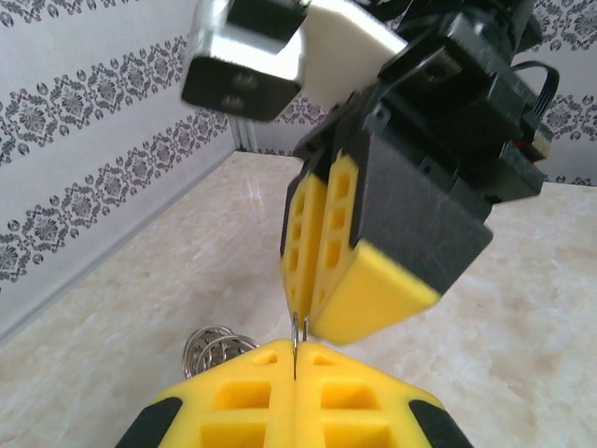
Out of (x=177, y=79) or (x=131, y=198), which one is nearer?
(x=131, y=198)

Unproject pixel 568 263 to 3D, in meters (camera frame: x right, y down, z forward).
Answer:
(0.319, 0.042, 0.418)

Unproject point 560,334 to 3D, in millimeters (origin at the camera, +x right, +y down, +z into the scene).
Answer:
(258, 103, 349)

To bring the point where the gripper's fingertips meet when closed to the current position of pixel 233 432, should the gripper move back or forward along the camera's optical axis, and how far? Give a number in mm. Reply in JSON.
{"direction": "back", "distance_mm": 33}

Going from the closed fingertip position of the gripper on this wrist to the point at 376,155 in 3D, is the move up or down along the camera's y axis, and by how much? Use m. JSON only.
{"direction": "up", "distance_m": 0.056}

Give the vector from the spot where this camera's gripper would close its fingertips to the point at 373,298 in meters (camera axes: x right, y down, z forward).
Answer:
(0.024, -0.012, 0.019)

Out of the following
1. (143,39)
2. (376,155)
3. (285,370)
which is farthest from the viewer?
(143,39)

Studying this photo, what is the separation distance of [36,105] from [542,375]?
633 mm

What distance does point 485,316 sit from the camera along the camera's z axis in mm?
376

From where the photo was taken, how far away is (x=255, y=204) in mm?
611

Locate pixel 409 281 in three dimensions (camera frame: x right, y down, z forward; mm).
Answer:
(35, 16, 111)

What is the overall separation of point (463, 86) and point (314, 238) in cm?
7.3

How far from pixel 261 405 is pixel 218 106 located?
0.347 feet

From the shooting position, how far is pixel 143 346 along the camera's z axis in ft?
1.322

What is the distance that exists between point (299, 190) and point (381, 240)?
58mm

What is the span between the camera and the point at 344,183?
125 millimetres

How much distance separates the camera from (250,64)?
119 millimetres

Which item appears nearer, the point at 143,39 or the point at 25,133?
the point at 25,133

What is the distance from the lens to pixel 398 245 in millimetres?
110

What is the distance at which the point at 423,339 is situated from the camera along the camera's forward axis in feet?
1.197

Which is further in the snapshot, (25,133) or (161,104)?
(161,104)

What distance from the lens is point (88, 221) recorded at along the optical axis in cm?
54.9

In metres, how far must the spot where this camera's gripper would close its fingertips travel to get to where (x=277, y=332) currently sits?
0.313

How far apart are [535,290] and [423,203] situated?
0.365 m

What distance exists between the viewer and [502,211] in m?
0.512

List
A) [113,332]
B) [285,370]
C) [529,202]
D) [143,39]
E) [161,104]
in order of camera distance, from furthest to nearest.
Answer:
[161,104] > [143,39] > [529,202] > [113,332] > [285,370]

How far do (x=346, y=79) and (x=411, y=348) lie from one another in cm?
29.4
